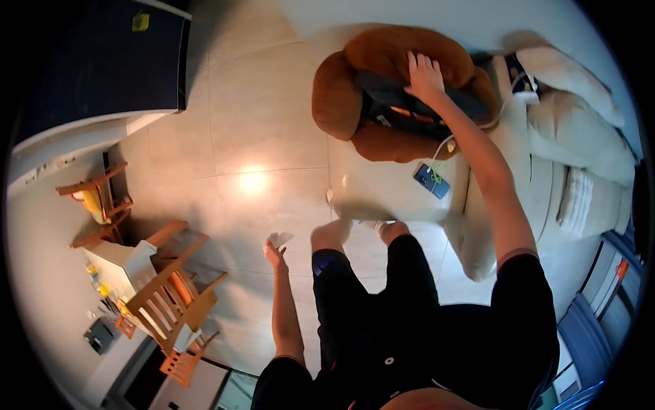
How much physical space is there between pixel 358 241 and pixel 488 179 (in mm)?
1030

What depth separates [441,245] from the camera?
1.251 m

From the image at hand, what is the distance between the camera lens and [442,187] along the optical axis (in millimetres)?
793

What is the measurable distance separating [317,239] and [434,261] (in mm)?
963

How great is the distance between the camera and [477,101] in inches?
16.48

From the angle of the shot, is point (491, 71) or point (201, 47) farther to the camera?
point (201, 47)

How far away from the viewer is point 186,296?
3.955 feet

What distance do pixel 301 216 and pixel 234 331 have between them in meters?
1.812

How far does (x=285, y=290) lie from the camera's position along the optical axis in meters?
0.592

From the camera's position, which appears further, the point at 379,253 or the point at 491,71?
the point at 379,253

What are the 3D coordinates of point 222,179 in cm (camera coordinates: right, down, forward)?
(-73.3, -22.8, 131.4)

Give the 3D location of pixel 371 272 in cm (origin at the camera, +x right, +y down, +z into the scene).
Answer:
(29.2, 40.7, 136.3)

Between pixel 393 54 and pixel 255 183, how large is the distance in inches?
43.27

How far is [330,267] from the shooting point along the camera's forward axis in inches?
26.08

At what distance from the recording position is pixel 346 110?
1.924 ft

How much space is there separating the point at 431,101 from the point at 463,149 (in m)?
0.154

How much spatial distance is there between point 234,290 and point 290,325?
148.4cm

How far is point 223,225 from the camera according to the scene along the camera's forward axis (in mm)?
1434

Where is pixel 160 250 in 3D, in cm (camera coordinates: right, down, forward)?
(-153.8, 34.8, 145.5)

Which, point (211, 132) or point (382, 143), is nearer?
point (382, 143)

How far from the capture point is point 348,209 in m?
0.952
